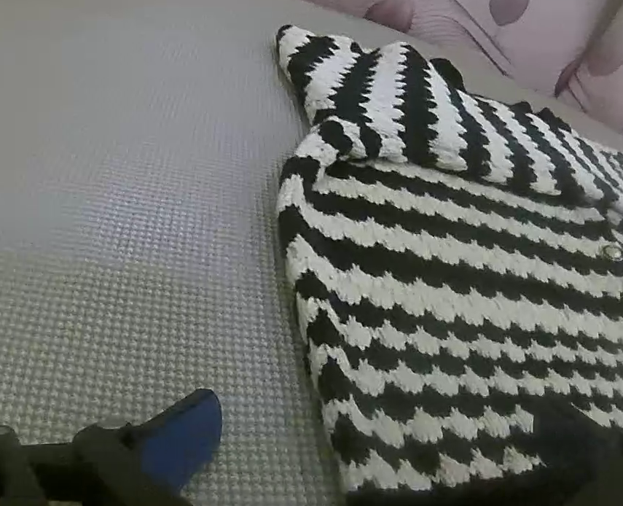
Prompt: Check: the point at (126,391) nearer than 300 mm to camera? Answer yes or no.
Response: Yes.

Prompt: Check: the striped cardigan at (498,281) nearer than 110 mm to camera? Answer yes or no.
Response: No.

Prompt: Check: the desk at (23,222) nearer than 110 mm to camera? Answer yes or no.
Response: No.

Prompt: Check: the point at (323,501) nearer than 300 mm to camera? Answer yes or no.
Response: Yes.

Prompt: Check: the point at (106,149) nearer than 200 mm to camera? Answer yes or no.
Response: No.

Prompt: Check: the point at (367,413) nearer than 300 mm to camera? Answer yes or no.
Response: Yes.

